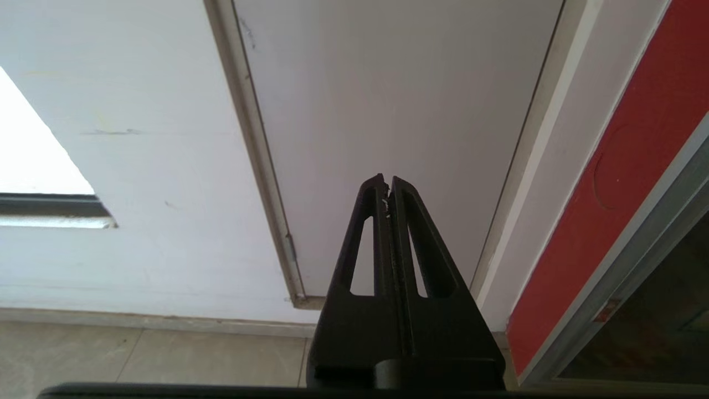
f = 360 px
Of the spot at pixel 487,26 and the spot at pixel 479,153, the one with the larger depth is the spot at pixel 479,153.
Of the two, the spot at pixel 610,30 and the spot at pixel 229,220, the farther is the spot at pixel 229,220.
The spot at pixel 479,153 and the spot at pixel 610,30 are 11.0 inches apart.
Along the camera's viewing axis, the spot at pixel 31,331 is 51.0 inches out.
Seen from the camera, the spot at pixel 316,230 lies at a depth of 36.1 inches.
